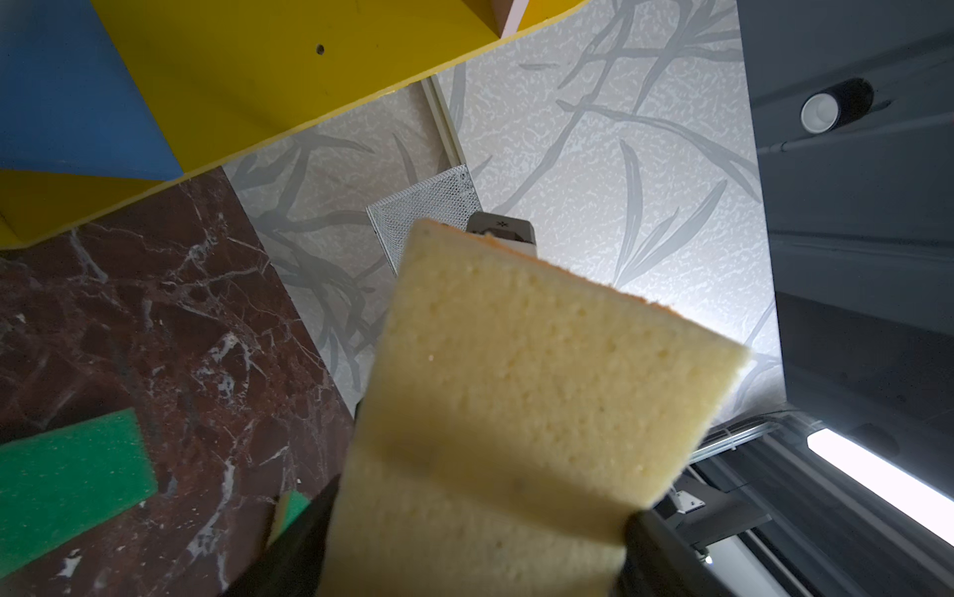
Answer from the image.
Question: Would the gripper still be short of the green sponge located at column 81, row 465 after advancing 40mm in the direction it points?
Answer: Yes.

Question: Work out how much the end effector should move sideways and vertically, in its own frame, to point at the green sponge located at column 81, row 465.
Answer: Left 271mm, down 112mm.

